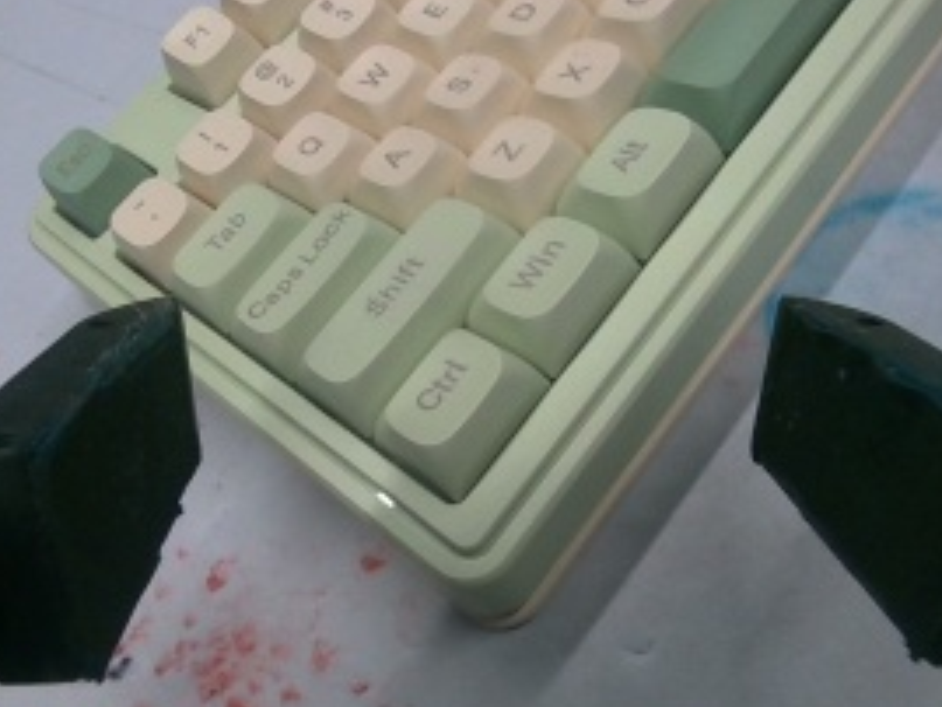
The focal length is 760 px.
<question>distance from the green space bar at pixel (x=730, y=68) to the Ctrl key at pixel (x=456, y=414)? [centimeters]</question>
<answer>~7.0 centimeters</answer>
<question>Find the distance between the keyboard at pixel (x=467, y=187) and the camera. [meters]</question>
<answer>~0.128 meters</answer>
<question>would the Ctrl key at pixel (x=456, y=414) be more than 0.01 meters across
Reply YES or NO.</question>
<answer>YES</answer>
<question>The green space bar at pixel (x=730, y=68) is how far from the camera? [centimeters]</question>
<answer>~11.8 centimeters</answer>
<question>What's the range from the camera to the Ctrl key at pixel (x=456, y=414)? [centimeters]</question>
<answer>~10.7 centimeters</answer>
